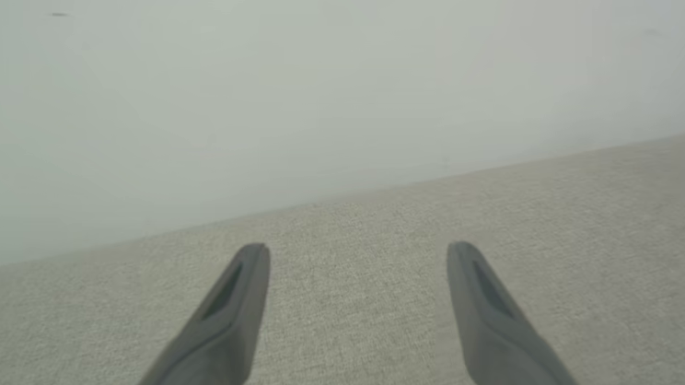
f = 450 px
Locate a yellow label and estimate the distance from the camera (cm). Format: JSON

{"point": null, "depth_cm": null}

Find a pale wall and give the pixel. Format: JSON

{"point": [248, 46]}

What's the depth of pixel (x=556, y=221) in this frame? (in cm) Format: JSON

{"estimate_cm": 29.5}

